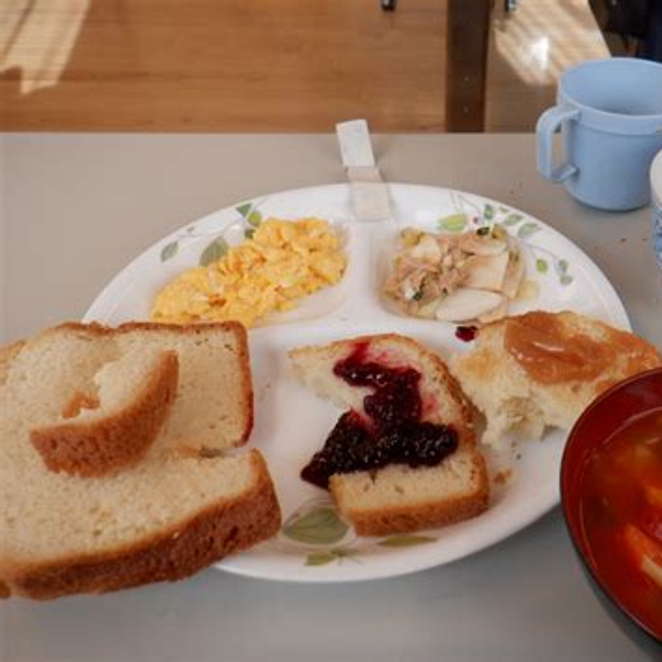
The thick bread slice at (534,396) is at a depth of 560 mm.
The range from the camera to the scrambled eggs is 645 mm.
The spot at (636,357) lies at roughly 570 mm from the camera.
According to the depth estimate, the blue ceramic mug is 655 mm from the camera.
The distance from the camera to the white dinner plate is 635 mm.
